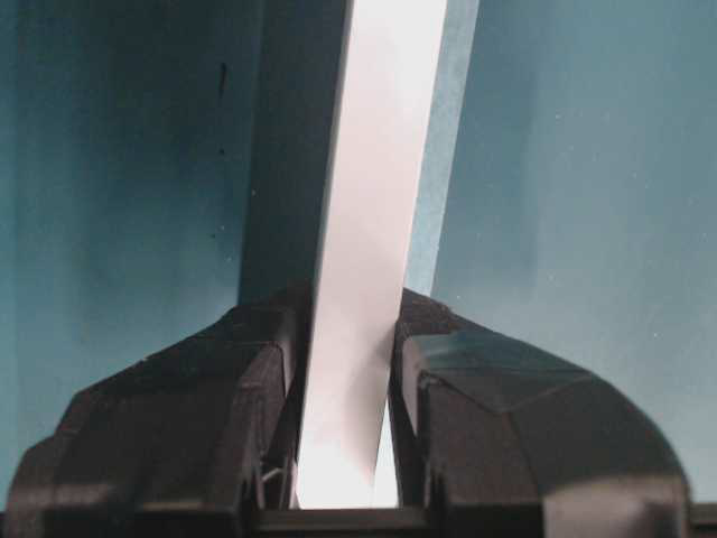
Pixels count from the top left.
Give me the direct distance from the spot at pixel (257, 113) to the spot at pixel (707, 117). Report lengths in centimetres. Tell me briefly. Roughly 10 cm.
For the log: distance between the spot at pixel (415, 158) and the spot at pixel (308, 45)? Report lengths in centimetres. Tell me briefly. ~5 cm
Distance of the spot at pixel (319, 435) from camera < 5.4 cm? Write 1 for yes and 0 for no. 0
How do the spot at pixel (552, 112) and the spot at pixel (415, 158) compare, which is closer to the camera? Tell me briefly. The spot at pixel (415, 158).
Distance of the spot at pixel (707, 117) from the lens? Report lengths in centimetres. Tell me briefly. 16 cm from the camera.
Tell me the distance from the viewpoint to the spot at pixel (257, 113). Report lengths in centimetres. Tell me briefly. 16 cm.
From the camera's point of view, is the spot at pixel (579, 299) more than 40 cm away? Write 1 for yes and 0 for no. 0
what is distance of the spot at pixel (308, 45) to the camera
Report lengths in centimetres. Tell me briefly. The camera is 15 cm from the spot at pixel (308, 45).
